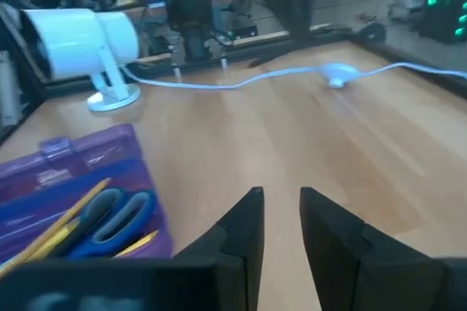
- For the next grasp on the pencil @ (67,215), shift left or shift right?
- Left
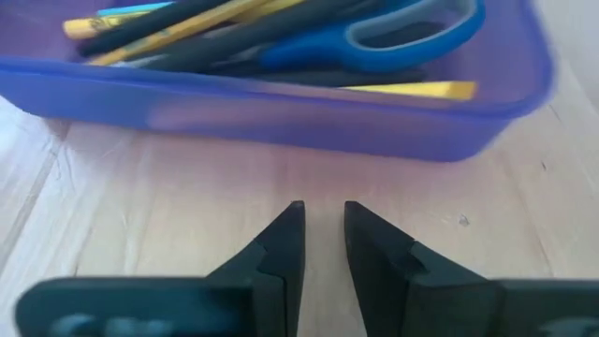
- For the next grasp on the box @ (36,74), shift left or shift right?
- Left
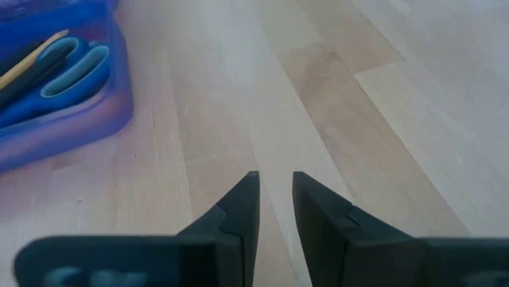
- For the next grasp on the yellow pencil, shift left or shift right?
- Left
